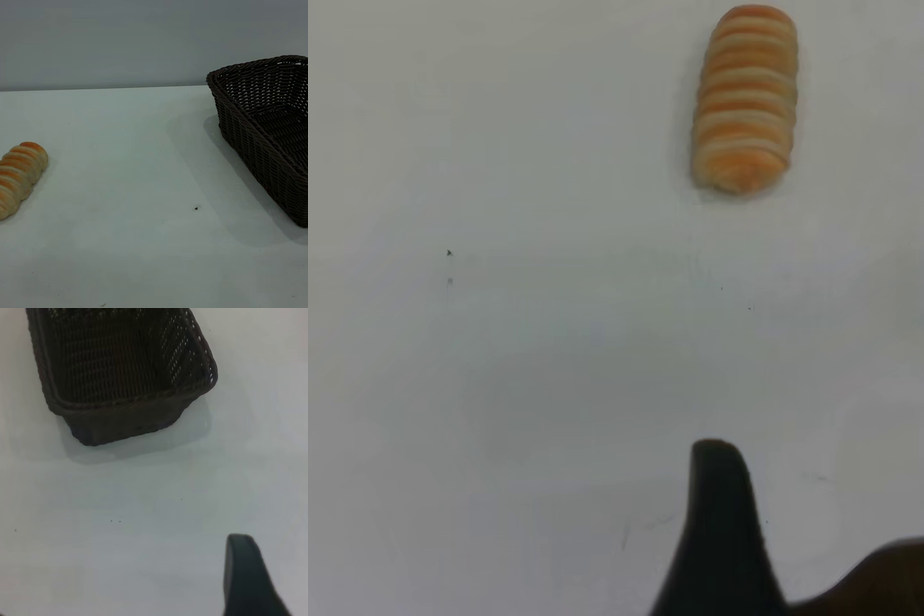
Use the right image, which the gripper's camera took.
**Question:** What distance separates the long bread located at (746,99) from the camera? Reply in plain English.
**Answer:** I'd say 50.5 cm.

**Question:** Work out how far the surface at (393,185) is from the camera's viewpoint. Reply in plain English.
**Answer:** About 53.0 cm.

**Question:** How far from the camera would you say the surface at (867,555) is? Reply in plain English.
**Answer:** Estimated at 41.2 cm.

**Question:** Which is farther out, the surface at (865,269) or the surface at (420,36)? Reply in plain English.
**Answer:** It's the surface at (420,36).

